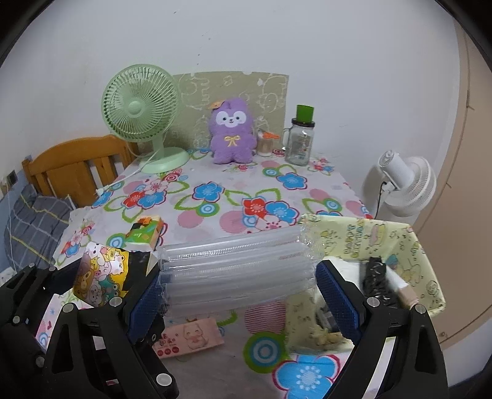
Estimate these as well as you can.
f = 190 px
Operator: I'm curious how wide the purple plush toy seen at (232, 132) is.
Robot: 132 millimeters
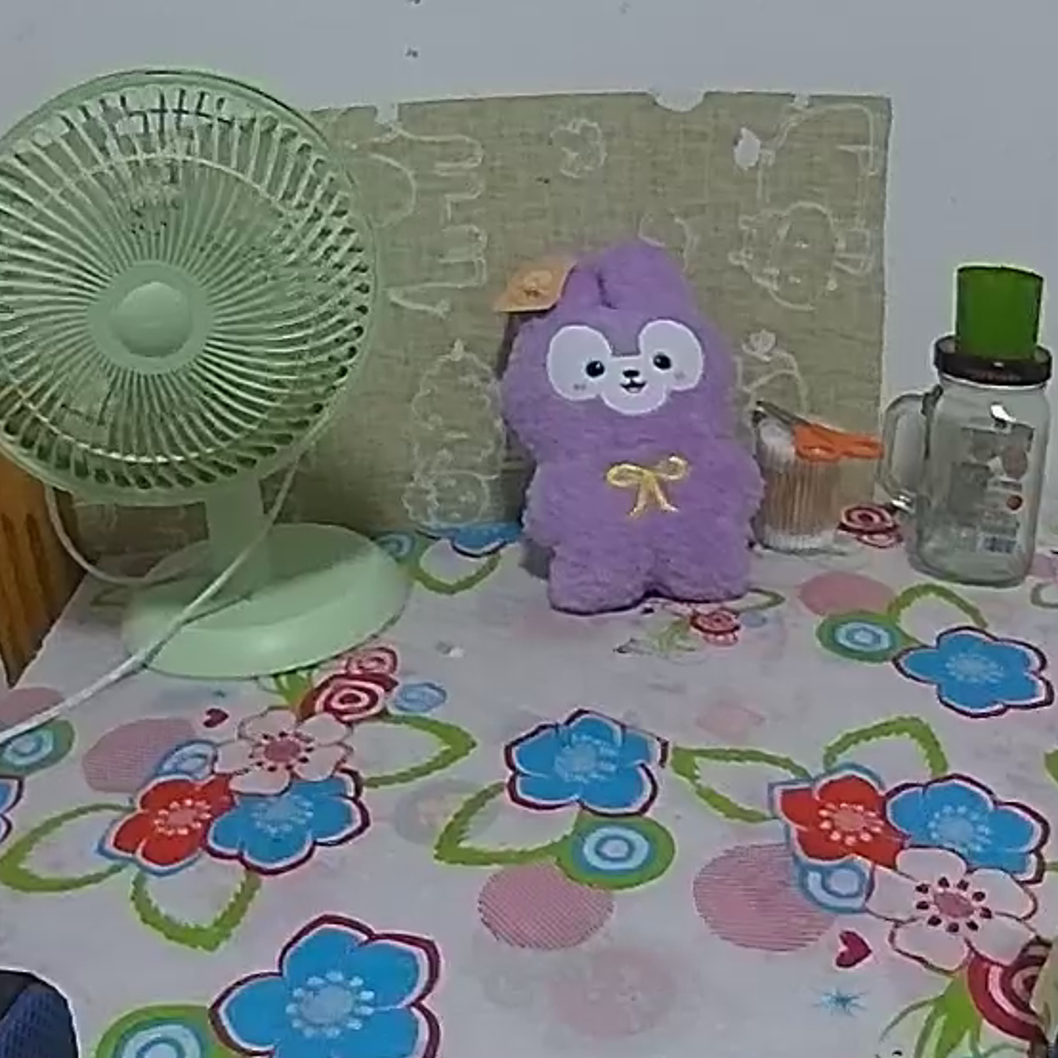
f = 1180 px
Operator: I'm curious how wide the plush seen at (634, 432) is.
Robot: 138 millimeters
